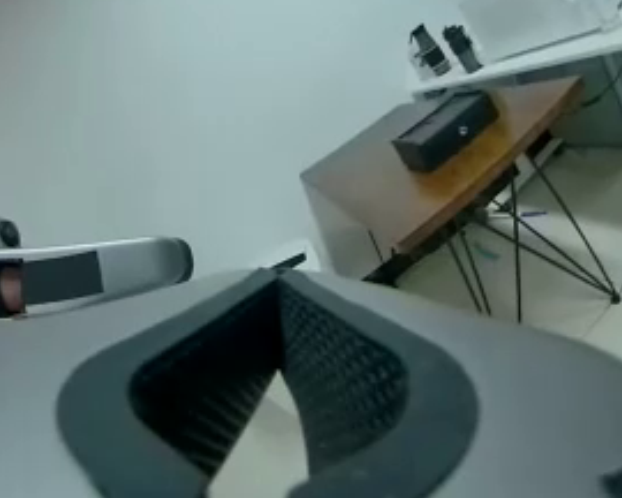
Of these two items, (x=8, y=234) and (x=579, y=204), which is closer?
(x=8, y=234)

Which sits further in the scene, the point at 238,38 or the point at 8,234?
the point at 238,38

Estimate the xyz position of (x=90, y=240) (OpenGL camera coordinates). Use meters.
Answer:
(-0.992, -0.024, -1.471)

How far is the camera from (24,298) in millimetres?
142

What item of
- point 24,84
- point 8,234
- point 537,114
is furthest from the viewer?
point 24,84

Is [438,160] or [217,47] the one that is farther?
[217,47]

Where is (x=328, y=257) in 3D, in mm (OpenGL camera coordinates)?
(80, -39, -1691)

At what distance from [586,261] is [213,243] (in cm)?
148.4

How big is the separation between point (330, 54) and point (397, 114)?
0.410 meters

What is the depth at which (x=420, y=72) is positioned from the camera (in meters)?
1.486

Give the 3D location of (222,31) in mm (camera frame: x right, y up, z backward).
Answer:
(-385, 918, -1266)

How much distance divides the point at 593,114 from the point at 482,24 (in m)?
0.846

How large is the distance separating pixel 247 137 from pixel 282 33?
499 mm

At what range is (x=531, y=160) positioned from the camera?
163.4cm

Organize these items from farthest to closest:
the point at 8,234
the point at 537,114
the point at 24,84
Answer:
1. the point at 24,84
2. the point at 537,114
3. the point at 8,234

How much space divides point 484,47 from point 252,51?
0.957m

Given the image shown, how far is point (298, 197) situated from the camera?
5.185ft

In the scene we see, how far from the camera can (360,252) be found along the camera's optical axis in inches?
66.91

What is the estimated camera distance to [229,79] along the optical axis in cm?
134.6

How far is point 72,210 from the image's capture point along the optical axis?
1411mm

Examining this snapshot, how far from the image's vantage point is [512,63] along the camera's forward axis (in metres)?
0.937

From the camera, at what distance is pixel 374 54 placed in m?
1.436

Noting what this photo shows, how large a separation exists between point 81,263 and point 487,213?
6.005 feet
